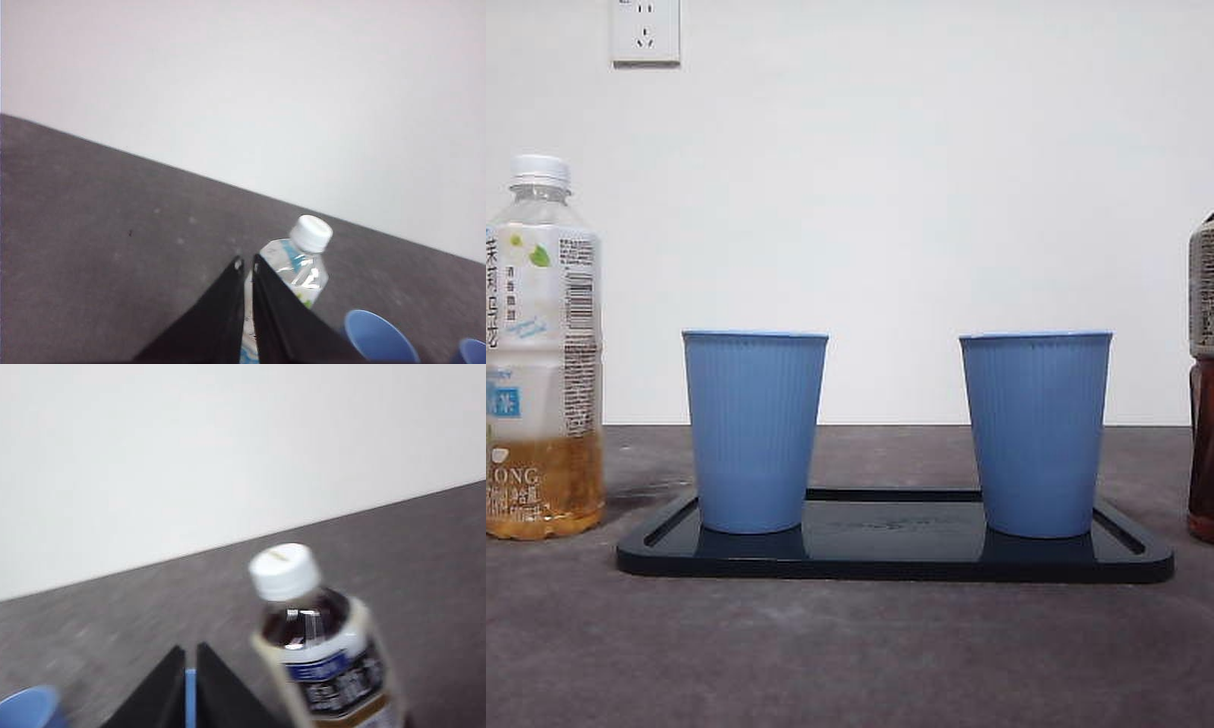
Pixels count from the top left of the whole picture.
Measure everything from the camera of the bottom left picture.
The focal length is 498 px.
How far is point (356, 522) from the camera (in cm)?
71.7
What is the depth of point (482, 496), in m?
0.636
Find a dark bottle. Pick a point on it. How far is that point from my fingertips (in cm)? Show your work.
Where the fingertips would meet: pixel (192, 661), depth ~ 12.3 cm
Dark bottle: pixel (330, 666), depth ~ 23.8 cm
Ahead = object depth - fingertip depth = 23.8 - 12.3 = 11.5 cm
Right of the fingertips ~ 6.7 cm
Down from the fingertips ~ 3.0 cm
Distance = sqrt(ahead**2 + right**2 + down**2) = sqrt(11.5**2 + 6.7**2 + 3.0**2) = 13.6 cm
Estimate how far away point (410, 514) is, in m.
0.676
